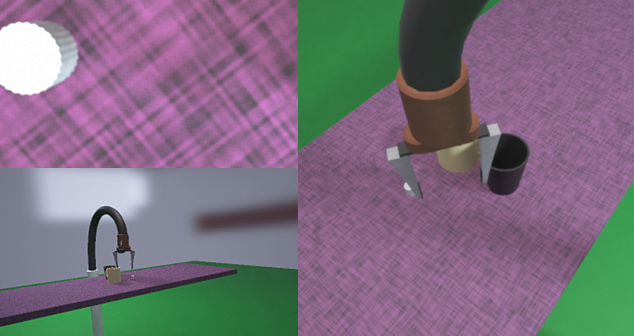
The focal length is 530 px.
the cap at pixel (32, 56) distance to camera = 14.8 centimetres
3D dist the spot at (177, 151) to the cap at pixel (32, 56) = 5.2 centimetres
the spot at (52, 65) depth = 14.7 centimetres
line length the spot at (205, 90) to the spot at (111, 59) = 3.0 centimetres
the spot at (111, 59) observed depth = 16.4 centimetres
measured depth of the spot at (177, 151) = 16.5 centimetres
